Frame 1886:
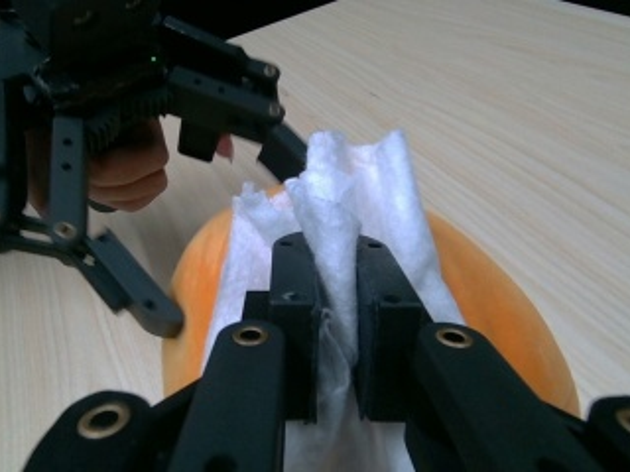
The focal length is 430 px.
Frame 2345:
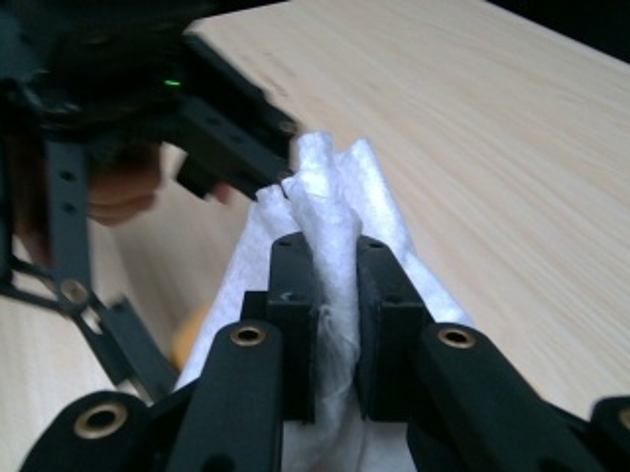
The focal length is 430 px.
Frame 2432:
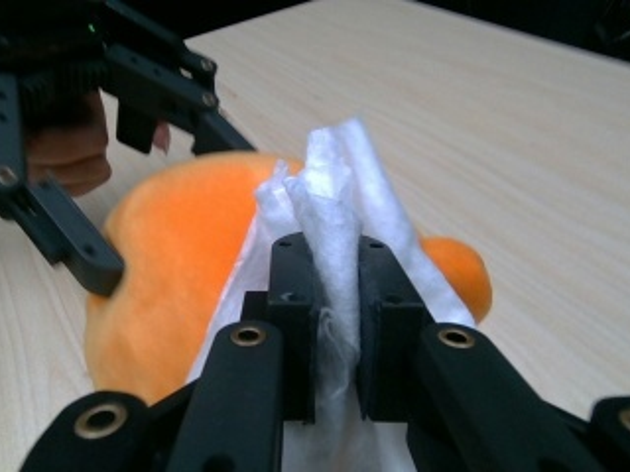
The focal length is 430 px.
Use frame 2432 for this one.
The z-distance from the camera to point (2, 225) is 11.1 in.
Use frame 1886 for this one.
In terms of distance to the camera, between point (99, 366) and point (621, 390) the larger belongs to point (99, 366).
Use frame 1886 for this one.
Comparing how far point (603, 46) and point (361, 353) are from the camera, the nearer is point (361, 353).
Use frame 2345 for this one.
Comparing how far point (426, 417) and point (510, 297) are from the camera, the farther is point (510, 297).
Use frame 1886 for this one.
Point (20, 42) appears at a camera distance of 5.8 in.
